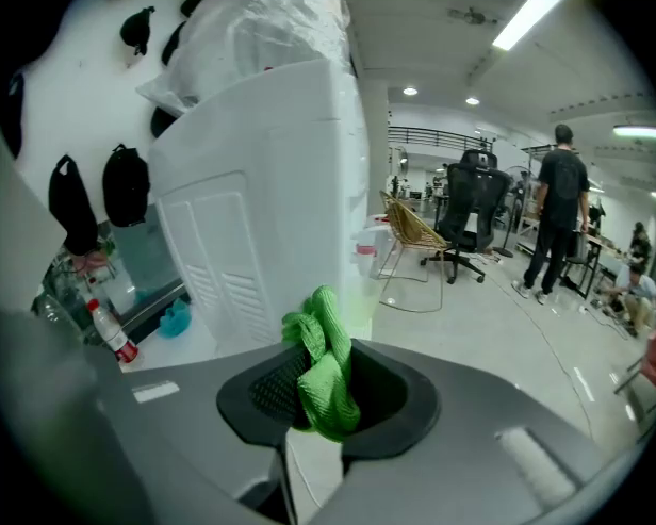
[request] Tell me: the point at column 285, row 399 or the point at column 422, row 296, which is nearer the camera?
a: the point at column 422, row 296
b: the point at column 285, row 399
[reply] b
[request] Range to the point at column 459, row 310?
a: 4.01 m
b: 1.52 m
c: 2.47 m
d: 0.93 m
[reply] d
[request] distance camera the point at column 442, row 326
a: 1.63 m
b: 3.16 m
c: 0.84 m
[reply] c
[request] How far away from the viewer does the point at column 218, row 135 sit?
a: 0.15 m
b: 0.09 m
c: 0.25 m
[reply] b
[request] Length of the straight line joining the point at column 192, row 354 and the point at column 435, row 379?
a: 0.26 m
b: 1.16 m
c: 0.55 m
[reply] c
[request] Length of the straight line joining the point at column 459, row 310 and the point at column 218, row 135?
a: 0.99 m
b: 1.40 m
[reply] b
